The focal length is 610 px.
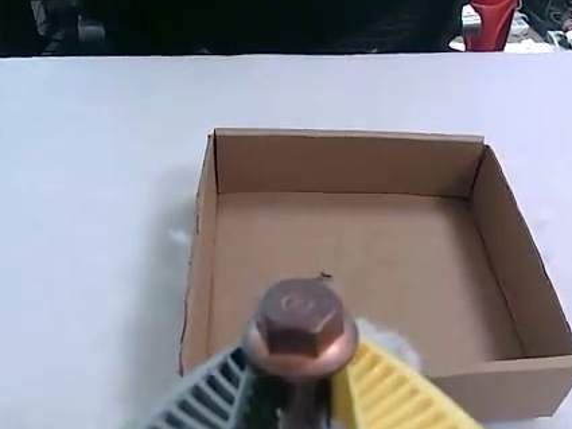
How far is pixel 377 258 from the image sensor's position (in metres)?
0.334

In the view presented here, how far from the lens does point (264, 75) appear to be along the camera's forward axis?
47.3 cm

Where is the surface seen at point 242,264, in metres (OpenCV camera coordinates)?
(-0.023, 0.027, 0.327)

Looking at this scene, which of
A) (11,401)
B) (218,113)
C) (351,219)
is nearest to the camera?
(11,401)

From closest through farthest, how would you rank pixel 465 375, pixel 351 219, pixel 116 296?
pixel 465 375 → pixel 116 296 → pixel 351 219

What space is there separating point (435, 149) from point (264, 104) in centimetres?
14.6

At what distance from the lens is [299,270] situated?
12.82 inches

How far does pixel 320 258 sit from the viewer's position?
33.3cm

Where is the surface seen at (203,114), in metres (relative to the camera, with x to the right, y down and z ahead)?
(-0.057, -0.069, 0.429)

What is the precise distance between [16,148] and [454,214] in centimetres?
27.2

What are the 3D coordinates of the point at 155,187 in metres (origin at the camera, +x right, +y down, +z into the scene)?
(-0.078, -0.016, 0.371)

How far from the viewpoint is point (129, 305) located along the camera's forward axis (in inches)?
12.04

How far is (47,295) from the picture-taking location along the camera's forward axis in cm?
30.8

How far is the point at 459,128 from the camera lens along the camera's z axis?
439 mm

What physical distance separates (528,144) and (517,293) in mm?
175

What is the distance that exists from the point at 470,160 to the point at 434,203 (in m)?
0.034

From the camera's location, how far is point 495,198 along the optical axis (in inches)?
13.00

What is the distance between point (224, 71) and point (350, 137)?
169 mm

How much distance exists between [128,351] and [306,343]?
0.196m

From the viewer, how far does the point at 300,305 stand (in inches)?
4.47

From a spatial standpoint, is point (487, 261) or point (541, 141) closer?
point (487, 261)

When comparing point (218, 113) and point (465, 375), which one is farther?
point (218, 113)

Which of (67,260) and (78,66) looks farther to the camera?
(78,66)
